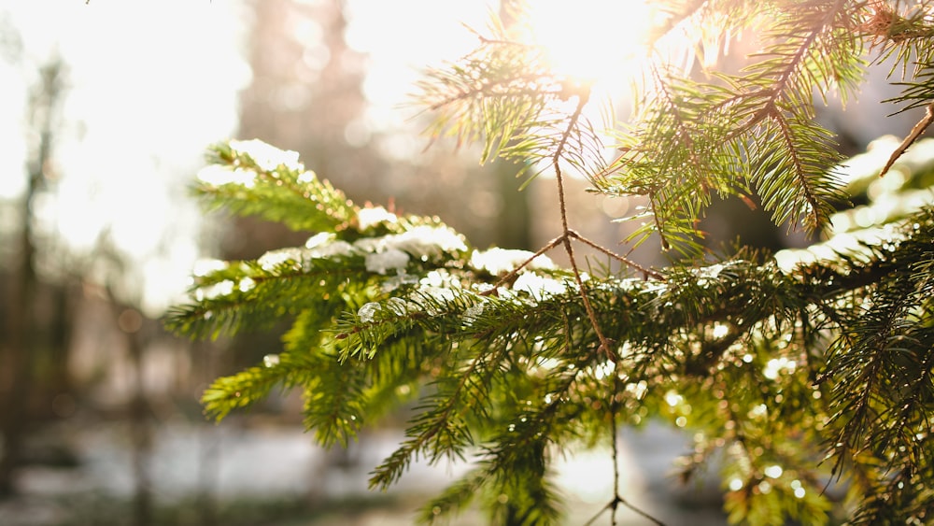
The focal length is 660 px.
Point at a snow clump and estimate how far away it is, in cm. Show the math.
Location: (267, 155)
Edge pixels: (230, 144), (304, 166)
Span in the image = sqrt((304 - 230)**2 + (166 - 144)**2) = 77 px
Real span ~ 4.5 cm
Depth = focal length * real span / span in the image = 660 * 4.5 / 77 = 38.6 cm
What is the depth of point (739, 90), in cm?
30.0
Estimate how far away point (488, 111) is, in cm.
31.8
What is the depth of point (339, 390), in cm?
32.3
